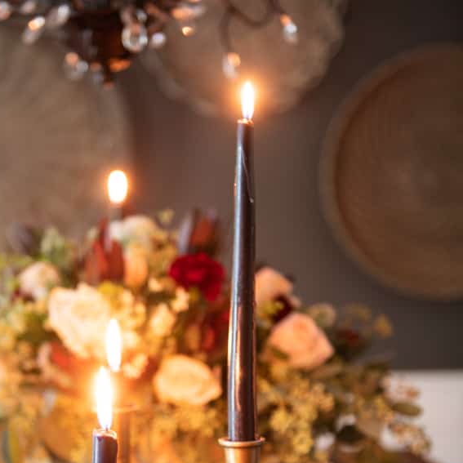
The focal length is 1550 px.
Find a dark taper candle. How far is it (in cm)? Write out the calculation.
Position in the image: (242, 287)
Edges: (238, 439), (247, 86)
Size in pixels = √((247 - 238)² + (439 - 86)²) = 353 px
Actual size ≈ 27.1 cm
Depth = focal length · actual size / size in pixels = 1550 · 27.1 / 353 = 119.0 cm
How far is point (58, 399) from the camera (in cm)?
175.7
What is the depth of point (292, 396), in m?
1.76
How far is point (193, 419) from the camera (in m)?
1.72
